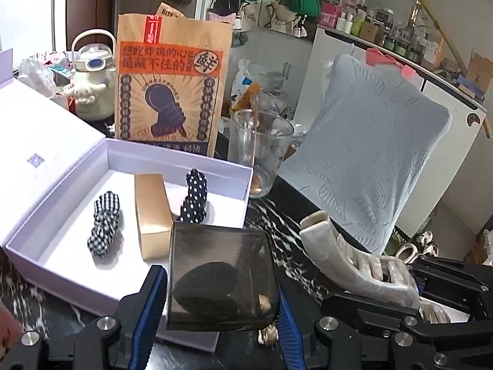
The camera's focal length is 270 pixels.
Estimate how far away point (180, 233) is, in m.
0.104
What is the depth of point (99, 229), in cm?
26.2
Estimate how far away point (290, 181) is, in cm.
86.2
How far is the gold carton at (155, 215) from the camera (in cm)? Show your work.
Physical size ≈ 3.8 cm
Edges: (136, 218), (172, 214)
Apparent size = √((172 − 136)² + (218 − 214)²) = 36 px
Depth = focal length × physical size / apparent size = 270 × 3.8 / 36 = 28.5 cm
